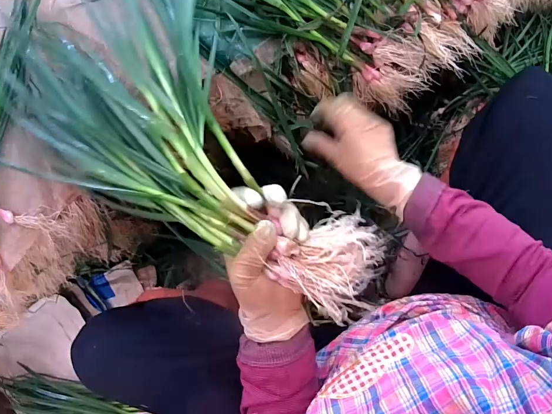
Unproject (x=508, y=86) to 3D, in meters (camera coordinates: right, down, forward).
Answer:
(0.337, -0.174, 0.417)

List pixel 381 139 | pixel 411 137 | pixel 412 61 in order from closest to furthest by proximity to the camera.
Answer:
1. pixel 381 139
2. pixel 412 61
3. pixel 411 137

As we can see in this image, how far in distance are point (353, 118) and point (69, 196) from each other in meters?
0.40

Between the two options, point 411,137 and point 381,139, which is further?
point 411,137

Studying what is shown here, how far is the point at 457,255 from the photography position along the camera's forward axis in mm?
367

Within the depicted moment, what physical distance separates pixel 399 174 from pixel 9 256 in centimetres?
51.9

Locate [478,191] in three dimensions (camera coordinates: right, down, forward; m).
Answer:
(0.275, -0.021, 0.431)

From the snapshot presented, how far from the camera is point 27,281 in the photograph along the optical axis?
452 mm

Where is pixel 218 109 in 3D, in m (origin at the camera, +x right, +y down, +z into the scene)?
(-0.079, -0.137, 0.486)

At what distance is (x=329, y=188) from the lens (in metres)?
0.66

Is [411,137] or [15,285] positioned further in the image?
[411,137]

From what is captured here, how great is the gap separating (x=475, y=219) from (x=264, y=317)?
10.00 inches

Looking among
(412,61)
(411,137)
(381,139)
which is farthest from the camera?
(411,137)

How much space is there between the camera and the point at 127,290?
639 mm

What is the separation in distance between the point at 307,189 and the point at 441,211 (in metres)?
0.32

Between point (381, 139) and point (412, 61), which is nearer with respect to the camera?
point (381, 139)

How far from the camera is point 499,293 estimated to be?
13.55 inches

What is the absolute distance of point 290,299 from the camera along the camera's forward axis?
34.9 cm

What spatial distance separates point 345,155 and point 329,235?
13.2cm

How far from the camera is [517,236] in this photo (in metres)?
0.33

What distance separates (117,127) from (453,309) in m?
0.42

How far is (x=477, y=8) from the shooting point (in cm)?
43.4

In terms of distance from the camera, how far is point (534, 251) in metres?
0.32
